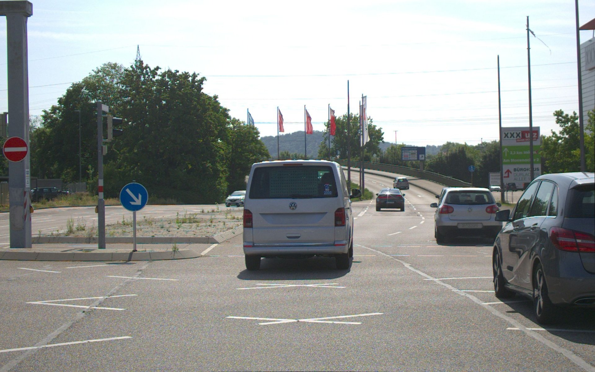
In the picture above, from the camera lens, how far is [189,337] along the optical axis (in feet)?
33.4

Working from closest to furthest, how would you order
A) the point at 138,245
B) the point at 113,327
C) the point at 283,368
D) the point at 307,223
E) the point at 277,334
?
the point at 283,368, the point at 277,334, the point at 113,327, the point at 307,223, the point at 138,245

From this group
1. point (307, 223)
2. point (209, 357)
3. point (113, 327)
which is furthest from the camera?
point (307, 223)

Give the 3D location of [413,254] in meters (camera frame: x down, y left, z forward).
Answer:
(1.54, -2.54, 22.78)

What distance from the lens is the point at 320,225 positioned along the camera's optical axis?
17.5 meters

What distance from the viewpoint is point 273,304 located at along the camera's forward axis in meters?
12.9

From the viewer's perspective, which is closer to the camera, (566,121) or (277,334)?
(277,334)

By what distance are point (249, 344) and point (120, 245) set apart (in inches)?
664

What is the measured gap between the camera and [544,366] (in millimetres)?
8339

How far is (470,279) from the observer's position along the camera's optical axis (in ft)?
53.5

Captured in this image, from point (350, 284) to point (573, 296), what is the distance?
236 inches

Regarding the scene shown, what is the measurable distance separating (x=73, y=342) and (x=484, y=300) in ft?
17.8

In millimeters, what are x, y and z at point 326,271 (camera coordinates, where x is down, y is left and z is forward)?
(1533, -531, 18379)

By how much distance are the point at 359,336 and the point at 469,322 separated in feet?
4.76

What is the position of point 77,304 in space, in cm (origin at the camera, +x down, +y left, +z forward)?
(149, 269, 1307)

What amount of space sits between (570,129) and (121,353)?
66445 millimetres

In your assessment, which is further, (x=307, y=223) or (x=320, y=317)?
(x=307, y=223)

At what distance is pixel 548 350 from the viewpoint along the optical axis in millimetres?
9048

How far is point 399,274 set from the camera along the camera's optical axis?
57.2 ft

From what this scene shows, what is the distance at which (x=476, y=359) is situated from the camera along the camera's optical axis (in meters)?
8.80

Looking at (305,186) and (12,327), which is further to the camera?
(305,186)

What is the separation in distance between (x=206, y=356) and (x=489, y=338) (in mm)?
2670

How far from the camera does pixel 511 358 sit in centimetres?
867
